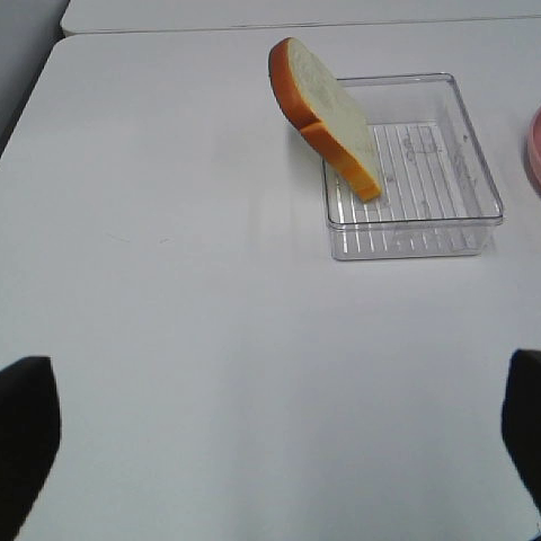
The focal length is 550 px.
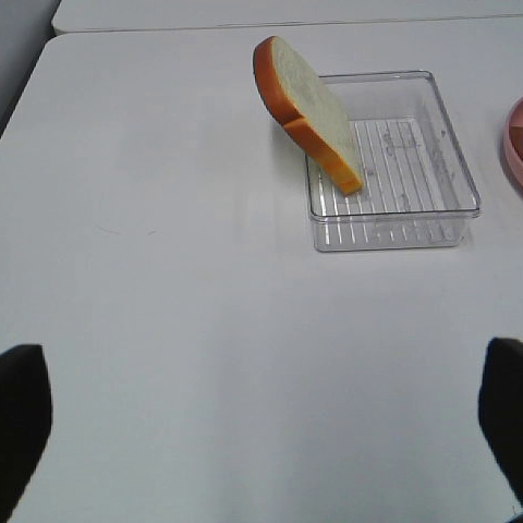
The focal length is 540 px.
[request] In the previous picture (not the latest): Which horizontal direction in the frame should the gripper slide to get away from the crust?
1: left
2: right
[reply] 1
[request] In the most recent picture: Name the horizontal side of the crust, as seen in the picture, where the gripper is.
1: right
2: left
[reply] 2
